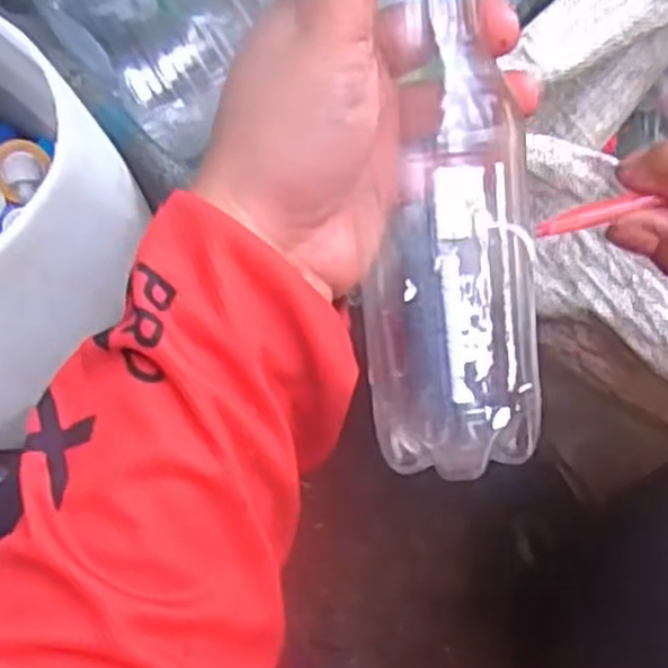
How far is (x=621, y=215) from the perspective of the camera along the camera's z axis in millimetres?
241

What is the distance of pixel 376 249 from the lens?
29.6 cm

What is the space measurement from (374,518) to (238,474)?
73.6 cm

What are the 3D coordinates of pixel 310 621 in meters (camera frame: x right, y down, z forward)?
(-0.026, 0.326, 0.944)

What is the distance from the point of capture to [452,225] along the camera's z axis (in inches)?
10.00

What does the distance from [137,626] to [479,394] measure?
0.119 m

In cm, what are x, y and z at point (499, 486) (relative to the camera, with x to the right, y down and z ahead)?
(18.7, 17.3, 94.5)

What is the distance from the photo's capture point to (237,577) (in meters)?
0.258

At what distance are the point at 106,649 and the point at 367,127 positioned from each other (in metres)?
0.158

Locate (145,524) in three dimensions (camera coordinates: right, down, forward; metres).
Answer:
(-0.052, 0.054, 0.241)

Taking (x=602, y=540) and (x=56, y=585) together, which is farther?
(x=602, y=540)

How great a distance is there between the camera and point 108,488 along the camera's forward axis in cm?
24.3

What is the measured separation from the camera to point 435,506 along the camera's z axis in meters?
0.959

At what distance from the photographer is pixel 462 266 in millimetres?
256

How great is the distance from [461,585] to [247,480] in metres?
0.743

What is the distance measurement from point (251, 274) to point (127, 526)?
0.078 m

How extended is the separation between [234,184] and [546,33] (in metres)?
0.331

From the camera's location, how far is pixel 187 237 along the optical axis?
25.1 centimetres

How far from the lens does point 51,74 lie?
0.525 meters
